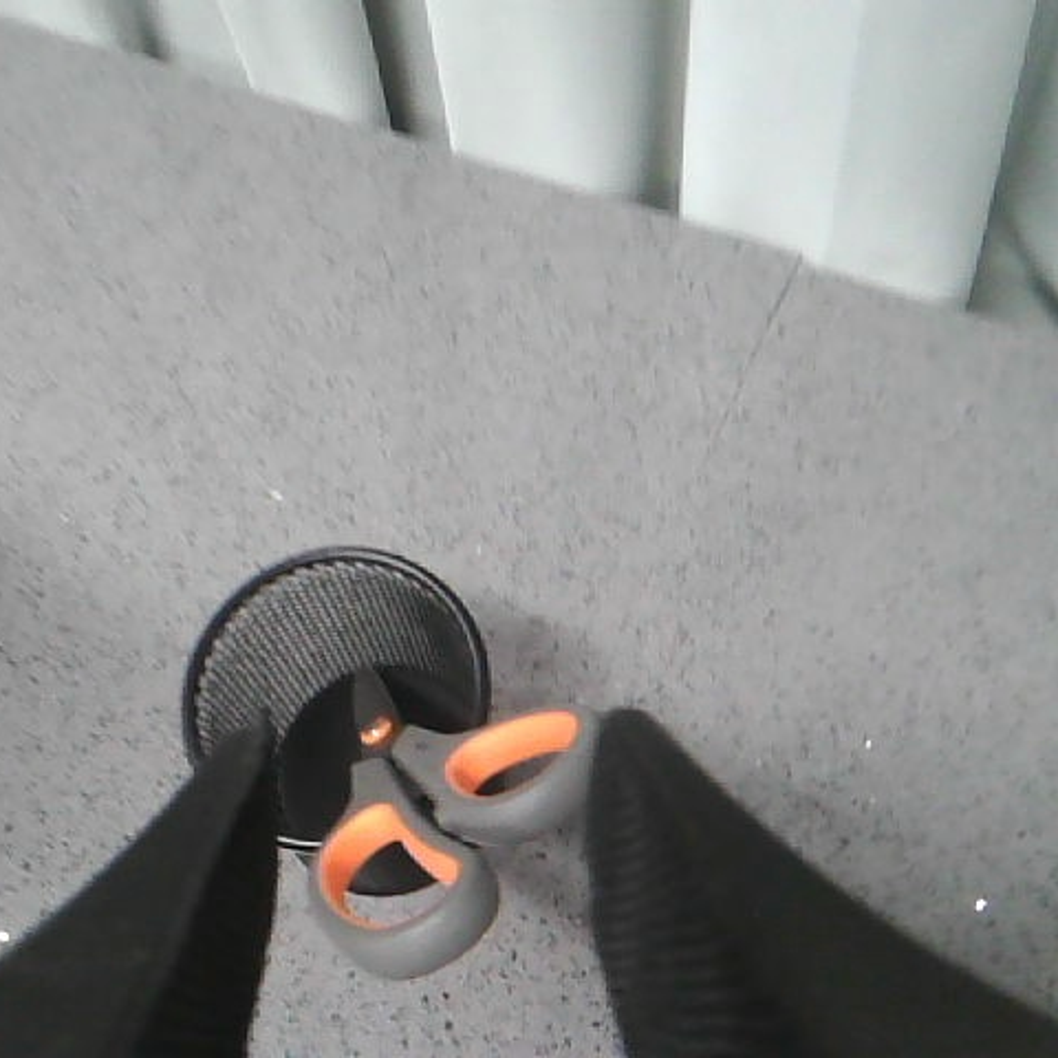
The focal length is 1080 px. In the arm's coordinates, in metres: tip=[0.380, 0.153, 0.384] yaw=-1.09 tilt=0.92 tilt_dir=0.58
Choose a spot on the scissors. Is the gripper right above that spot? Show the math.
Scissors: pixel (419, 799)
Where the gripper would land: (564, 1045)
Gap right in the image ≈ -0.026 m
Gap up in the image ≈ 0.044 m
Image right, in the arm's axes = (cos(yaw), sin(yaw)) = (cos(-1.09), sin(-1.09)) = (0.462, -0.887)
Image up, in the arm's axes = (-sin(yaw), cos(yaw)) = (0.887, 0.462)
Move = gap right · image right + gap up · image up = -0.026 · (0.462, -0.887) + 0.044 · (0.887, 0.462) = (0.027, 0.043) m
Goal = tip + move = (0.380, 0.153) + (0.027, 0.043) = (0.407, 0.196) m
Distance to move = √(0.027² + 0.043²) = 0.051 m
Lined up (within 0.02 m)? 0.051 ≥ 0.02, so no
